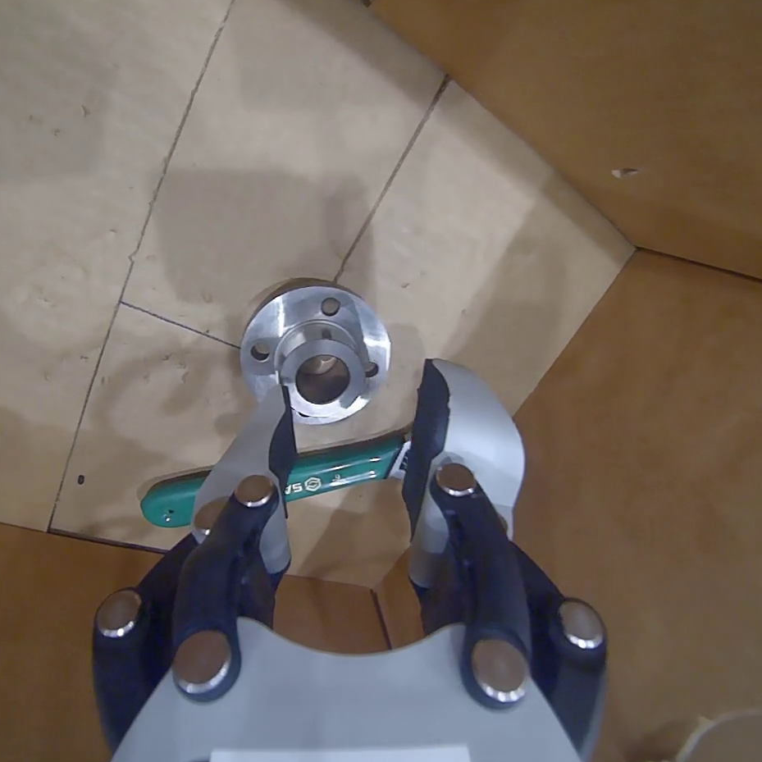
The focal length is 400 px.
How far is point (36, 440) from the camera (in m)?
0.145
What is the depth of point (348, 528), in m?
0.208
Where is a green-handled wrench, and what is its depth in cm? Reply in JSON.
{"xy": [329, 468], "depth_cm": 17.3}
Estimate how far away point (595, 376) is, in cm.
16.2
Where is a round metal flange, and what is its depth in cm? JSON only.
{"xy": [314, 339], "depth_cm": 13.7}
